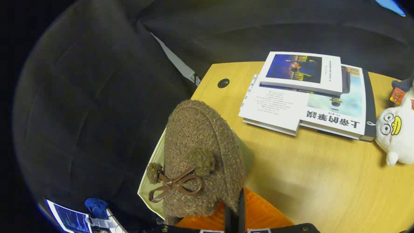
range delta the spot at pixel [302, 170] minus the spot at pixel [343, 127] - 7.0 centimetres
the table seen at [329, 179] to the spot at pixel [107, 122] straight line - 103.5 centimetres
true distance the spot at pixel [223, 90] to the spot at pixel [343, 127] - 46.9 centimetres
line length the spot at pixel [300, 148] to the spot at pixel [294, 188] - 12.3 centimetres
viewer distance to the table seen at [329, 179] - 24.9 centimetres
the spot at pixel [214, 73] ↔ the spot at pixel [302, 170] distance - 62.3 centimetres
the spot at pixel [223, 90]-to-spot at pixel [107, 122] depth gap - 14.6 centimetres
